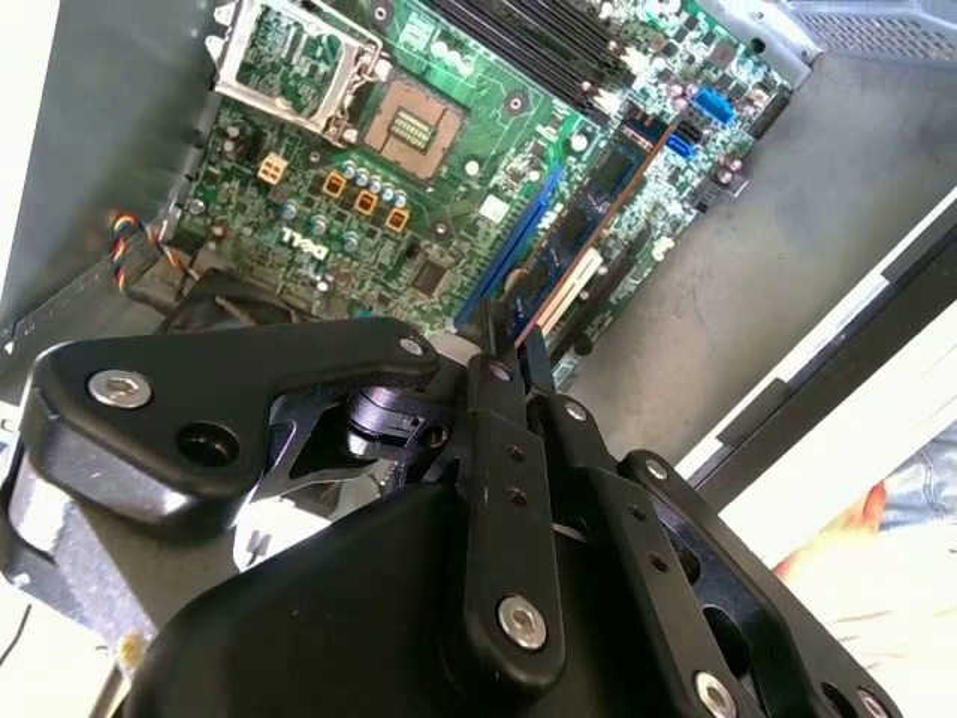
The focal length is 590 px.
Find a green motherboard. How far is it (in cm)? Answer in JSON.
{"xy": [386, 148], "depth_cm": 30.2}
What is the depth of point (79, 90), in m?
0.17
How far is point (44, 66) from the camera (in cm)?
15.3
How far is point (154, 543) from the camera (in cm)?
6.7
